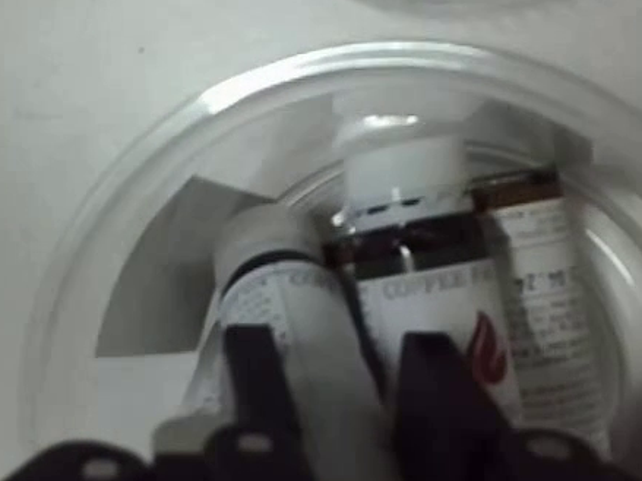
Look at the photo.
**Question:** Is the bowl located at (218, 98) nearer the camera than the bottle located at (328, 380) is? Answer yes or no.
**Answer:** no

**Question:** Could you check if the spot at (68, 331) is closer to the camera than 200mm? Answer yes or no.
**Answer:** no

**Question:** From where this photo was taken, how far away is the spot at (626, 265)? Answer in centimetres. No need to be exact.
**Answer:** 22

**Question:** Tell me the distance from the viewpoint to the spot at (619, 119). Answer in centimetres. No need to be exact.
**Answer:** 22

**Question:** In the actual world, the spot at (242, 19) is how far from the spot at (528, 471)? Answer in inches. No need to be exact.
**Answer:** 6

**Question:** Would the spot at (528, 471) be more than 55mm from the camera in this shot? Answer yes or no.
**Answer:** yes

